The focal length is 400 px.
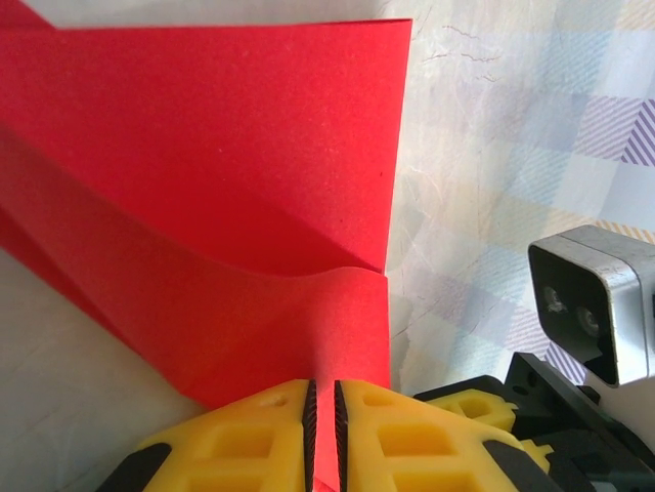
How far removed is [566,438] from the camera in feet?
0.426

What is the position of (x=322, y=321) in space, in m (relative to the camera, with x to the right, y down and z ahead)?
(0.000, 0.017, 0.091)

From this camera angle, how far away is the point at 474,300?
0.660 ft

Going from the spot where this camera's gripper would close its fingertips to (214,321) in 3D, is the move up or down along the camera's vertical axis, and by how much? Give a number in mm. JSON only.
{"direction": "up", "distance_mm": 22}

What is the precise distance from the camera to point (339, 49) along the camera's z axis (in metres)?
0.072

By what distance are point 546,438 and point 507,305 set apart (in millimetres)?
145

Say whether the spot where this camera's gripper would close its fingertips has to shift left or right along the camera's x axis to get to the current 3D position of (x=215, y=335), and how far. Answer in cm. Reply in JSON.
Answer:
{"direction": "left", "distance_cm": 2.0}

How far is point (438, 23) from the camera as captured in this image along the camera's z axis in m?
0.096

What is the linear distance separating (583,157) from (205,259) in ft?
1.110

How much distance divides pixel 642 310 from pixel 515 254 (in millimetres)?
128

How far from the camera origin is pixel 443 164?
0.405ft

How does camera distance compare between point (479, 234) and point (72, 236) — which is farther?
point (479, 234)

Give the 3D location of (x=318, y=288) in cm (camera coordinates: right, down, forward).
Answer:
(-0.1, 0.9, 8.8)

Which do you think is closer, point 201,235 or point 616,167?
point 201,235

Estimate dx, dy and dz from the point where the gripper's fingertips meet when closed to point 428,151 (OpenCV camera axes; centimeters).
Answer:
(2.9, -6.2, 2.0)

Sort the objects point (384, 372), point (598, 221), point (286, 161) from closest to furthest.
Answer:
1. point (286, 161)
2. point (384, 372)
3. point (598, 221)

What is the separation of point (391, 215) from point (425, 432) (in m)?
0.057

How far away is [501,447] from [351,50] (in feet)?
0.234

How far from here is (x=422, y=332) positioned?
0.517 ft

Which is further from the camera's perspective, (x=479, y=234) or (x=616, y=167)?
(x=616, y=167)

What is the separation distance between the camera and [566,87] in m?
0.203

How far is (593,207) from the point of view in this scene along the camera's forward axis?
464mm

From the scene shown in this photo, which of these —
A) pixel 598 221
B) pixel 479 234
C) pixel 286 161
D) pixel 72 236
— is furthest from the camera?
pixel 598 221

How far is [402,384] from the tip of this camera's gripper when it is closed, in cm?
7.8

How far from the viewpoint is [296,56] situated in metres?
0.065

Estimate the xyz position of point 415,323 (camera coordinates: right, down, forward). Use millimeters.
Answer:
(35, 28, 149)

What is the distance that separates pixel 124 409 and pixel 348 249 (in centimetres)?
5.4
